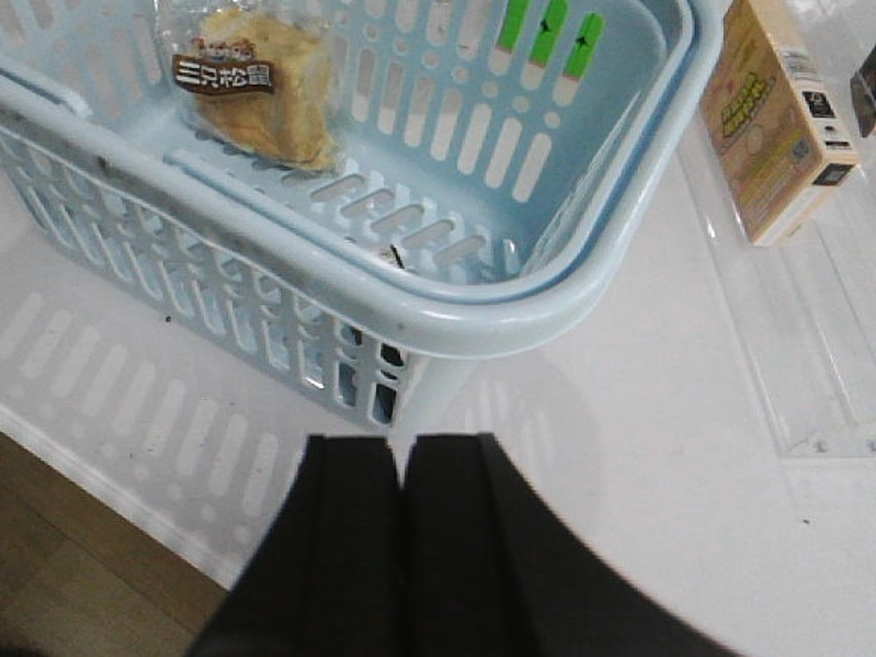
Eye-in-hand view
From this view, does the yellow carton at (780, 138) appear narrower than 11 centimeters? Yes.
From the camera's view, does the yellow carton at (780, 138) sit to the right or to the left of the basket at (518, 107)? Right.
